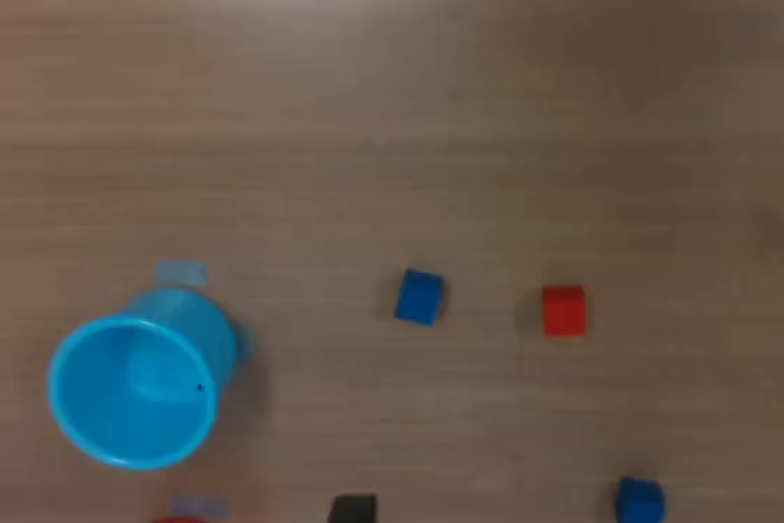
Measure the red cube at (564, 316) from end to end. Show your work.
Actual span ≈ 3.3 cm
Edges: (564, 285), (564, 336)
Apparent span = 336 - 285 = 51 px
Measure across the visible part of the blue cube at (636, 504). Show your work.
Actual span ≈ 3.2 cm
Edges: (615, 500), (664, 511)
Apparent span = √((664 - 615)² + (511 - 500)²) = 50 px
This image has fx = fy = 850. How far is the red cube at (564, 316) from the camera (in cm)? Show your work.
Depth = focal length · actual span / apparent span = 850 · 3.3 / 51 = 55.0 cm
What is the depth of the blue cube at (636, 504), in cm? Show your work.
Depth = focal length · actual span / apparent span = 850 · 3.2 / 50 = 54.4 cm
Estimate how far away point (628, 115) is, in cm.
52.3
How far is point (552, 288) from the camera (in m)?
0.552
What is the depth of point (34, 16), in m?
0.524
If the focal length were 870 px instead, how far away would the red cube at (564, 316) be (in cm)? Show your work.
Depth = focal length · actual span / apparent span = 870 · 3.3 / 51 = 56.3 cm
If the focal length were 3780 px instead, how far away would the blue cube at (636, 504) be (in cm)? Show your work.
Depth = focal length · actual span / apparent span = 3780 · 3.2 / 50 = 241.9 cm
